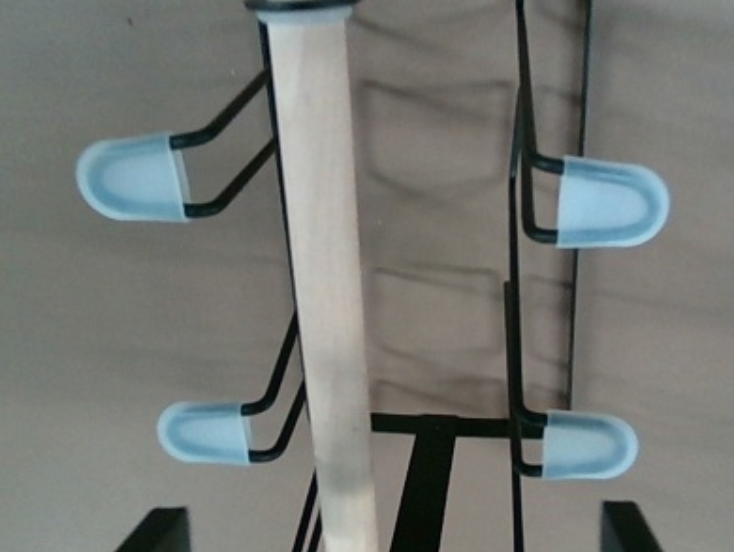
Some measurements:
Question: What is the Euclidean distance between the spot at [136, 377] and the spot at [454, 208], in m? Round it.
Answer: 0.20m.

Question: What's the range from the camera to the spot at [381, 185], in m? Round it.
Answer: 0.32m.

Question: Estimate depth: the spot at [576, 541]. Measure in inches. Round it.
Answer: 16in.

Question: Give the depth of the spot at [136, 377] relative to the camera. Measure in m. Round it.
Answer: 0.40m.

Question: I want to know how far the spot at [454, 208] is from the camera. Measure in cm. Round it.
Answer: 32cm.

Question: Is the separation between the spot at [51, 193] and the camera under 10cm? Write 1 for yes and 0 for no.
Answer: 0

